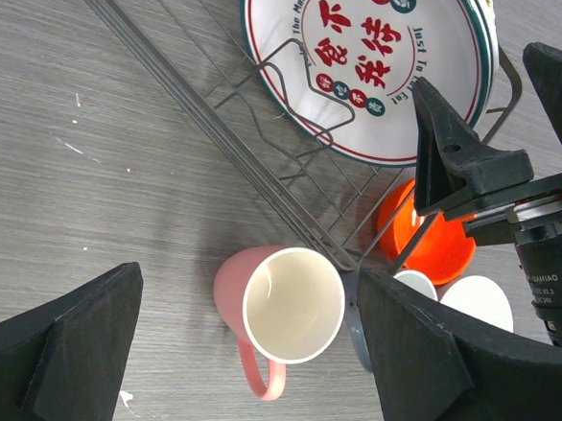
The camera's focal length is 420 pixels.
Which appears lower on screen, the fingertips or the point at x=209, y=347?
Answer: the point at x=209, y=347
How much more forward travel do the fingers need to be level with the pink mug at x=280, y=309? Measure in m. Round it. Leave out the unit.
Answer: 0.10
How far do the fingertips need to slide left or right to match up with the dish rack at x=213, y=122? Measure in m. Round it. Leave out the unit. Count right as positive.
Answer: -0.03
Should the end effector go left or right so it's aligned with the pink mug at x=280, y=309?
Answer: right
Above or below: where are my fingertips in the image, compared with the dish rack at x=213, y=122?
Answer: below
